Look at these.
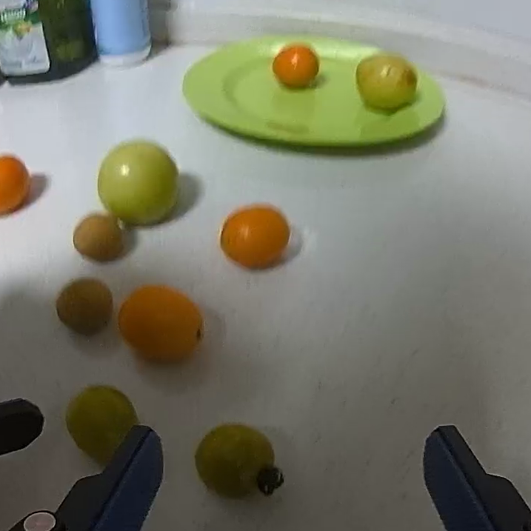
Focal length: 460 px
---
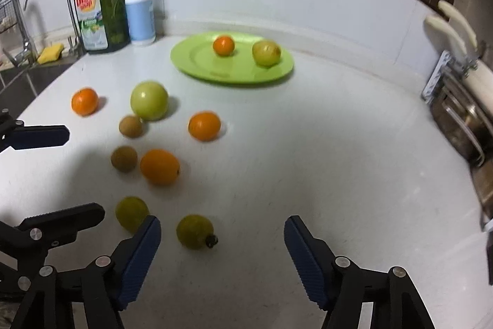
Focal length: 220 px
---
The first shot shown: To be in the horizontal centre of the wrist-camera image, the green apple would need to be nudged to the right.
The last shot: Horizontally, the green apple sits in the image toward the left.
